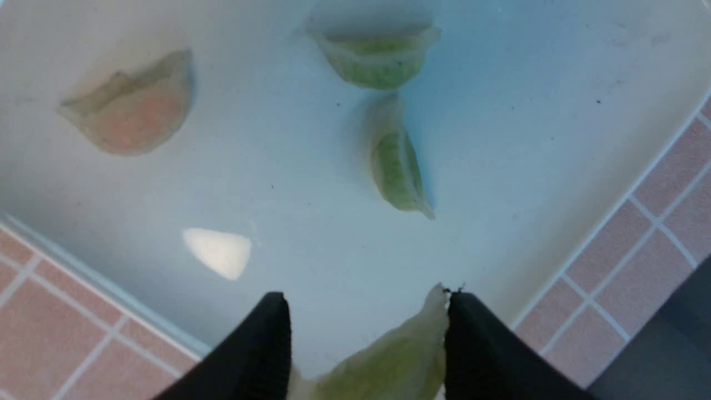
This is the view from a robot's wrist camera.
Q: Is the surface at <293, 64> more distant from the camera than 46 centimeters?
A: No
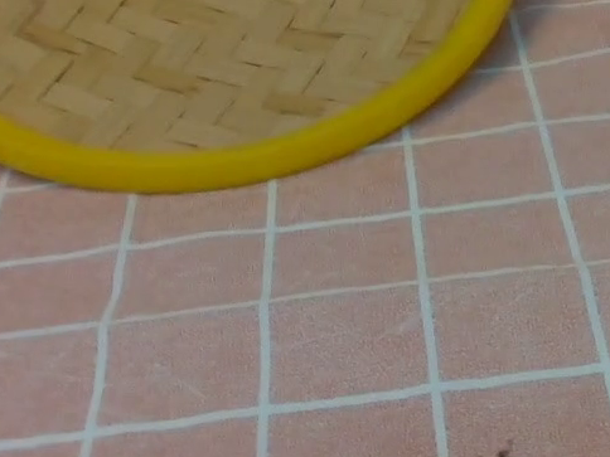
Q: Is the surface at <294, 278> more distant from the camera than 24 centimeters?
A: Yes
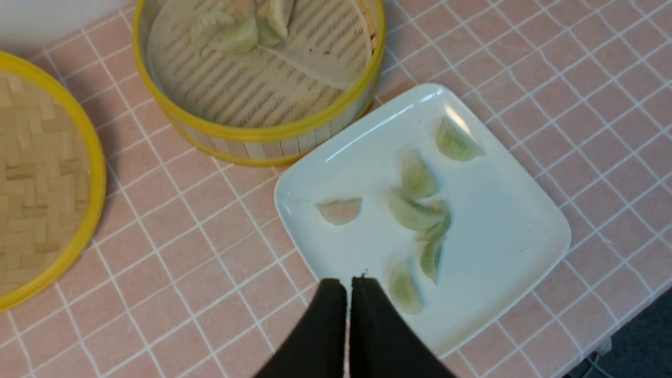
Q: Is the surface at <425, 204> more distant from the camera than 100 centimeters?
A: No
